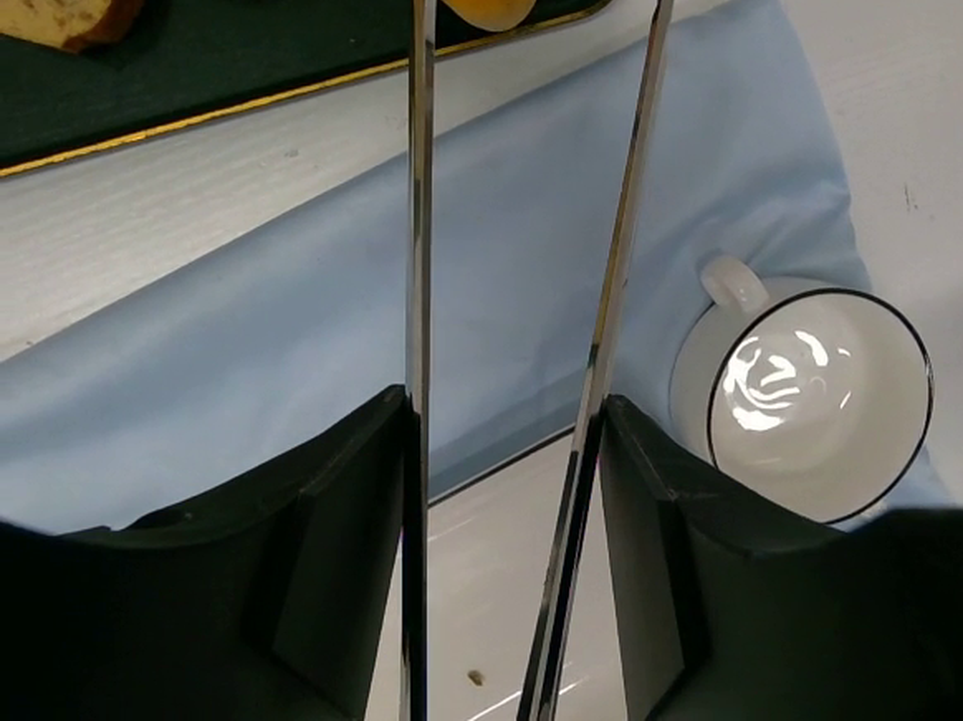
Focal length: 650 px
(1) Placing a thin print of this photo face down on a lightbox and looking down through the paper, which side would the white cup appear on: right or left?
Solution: left
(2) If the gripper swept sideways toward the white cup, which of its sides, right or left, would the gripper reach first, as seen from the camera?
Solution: left
